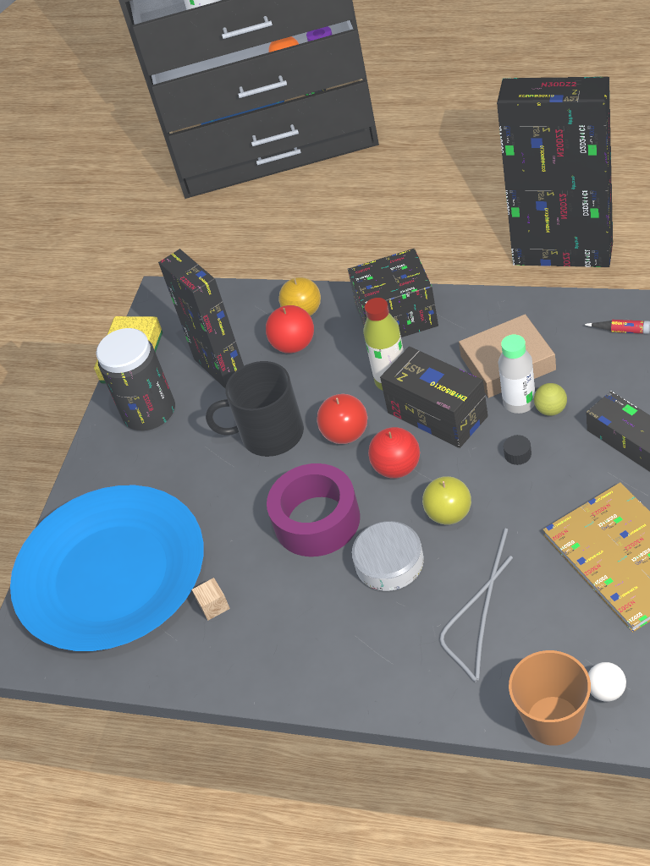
straight-line distance the ball at x=550, y=399 to the surface at x=347, y=262 = 1.70 m
estimated depth of the marker at x=623, y=326 = 1.82 m
depth at the ball at x=550, y=399 = 1.73 m
the jar at x=135, y=379 camera distance = 1.79 m
the mug at x=265, y=423 distance to camera = 1.75 m
camera-to-surface at x=393, y=76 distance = 3.84 m
range to the surface at x=464, y=424 = 1.73 m
